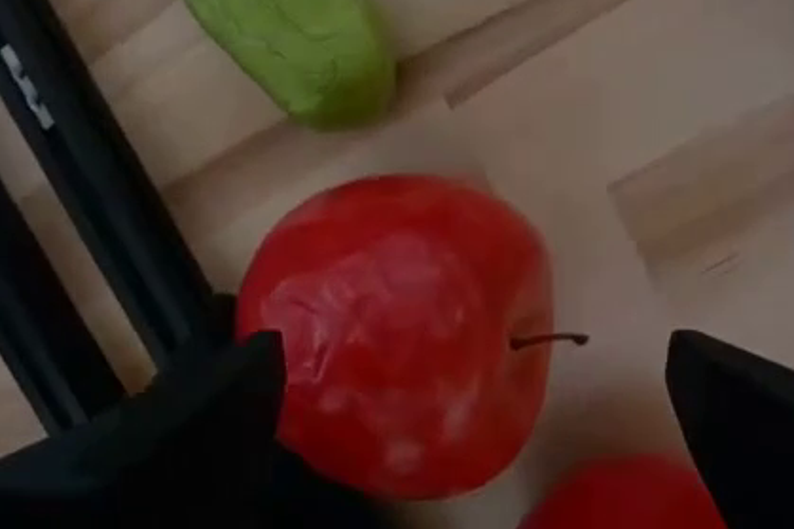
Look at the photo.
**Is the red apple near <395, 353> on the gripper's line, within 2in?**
yes

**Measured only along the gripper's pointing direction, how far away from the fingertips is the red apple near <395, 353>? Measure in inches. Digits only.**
0.6

